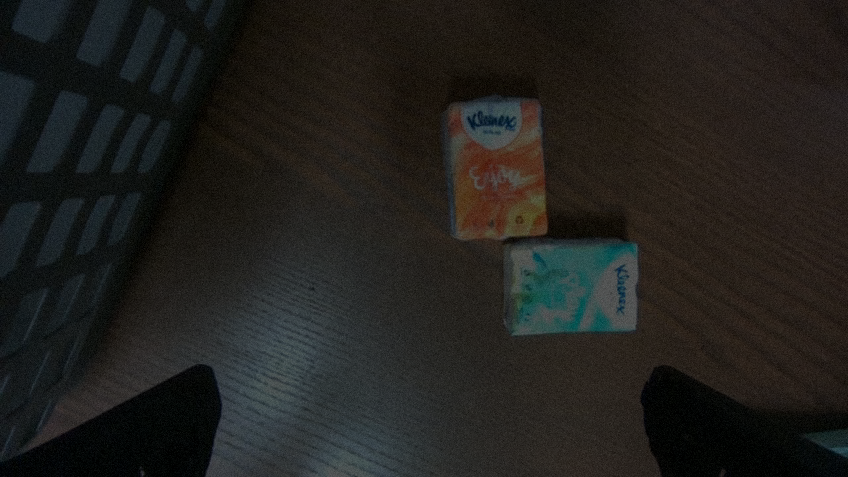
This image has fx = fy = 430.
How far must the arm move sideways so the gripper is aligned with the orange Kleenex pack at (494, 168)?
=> From here, 1.4 inches right.
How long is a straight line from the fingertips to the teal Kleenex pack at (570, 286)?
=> 6.4 inches from the fingertips.
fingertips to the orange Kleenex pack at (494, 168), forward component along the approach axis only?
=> About 6.0 inches, forward only.
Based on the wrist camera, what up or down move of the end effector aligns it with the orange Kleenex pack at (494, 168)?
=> Approximately 0.2 inches up.
